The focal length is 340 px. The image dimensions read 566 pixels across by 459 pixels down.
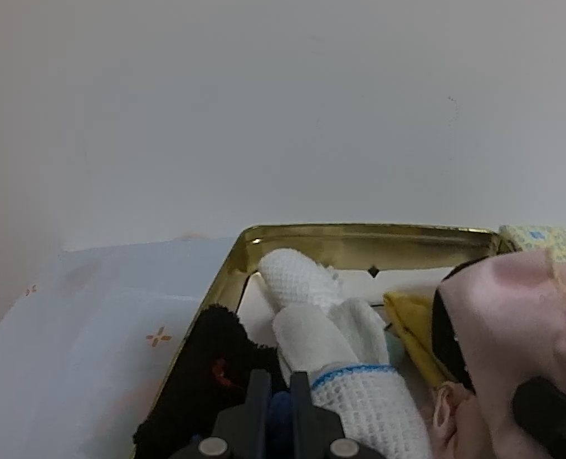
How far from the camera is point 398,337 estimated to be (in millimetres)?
170

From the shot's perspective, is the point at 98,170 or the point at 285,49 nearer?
the point at 285,49

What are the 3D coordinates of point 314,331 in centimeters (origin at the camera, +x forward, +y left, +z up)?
(16.1, -1.6, -5.0)

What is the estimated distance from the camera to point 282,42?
0.264 meters

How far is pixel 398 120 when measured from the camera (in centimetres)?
28.8

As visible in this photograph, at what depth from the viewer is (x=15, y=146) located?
326mm

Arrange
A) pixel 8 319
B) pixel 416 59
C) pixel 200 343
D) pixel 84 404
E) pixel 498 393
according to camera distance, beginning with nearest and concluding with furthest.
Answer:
pixel 498 393 → pixel 200 343 → pixel 84 404 → pixel 416 59 → pixel 8 319

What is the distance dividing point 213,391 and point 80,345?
0.181 m

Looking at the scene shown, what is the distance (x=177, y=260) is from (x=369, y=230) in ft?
0.642

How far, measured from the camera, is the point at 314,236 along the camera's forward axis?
0.279 m

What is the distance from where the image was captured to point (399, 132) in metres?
0.293

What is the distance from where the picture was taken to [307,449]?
73mm

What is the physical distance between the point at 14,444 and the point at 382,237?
1.101 ft

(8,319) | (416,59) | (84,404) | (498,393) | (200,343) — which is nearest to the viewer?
(498,393)

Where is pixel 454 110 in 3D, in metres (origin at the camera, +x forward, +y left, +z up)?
(0.274, -0.154, 0.117)

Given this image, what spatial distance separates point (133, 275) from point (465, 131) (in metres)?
0.358

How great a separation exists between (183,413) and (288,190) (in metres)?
0.246

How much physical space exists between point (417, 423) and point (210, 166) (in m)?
0.291

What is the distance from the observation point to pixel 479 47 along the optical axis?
237 millimetres

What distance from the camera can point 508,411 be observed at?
85 millimetres

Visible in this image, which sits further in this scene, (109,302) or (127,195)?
(127,195)

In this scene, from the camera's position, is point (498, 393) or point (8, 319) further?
point (8, 319)

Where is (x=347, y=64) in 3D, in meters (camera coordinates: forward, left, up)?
(0.269, -0.055, 0.146)
